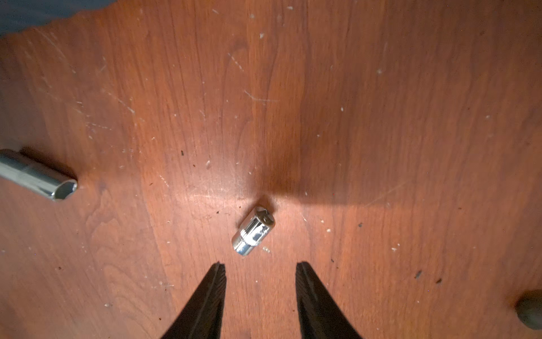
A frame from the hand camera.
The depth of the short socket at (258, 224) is 11.4 centimeters.
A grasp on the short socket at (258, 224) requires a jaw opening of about 1.6 centimeters.
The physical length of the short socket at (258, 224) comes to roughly 3.1 centimeters.
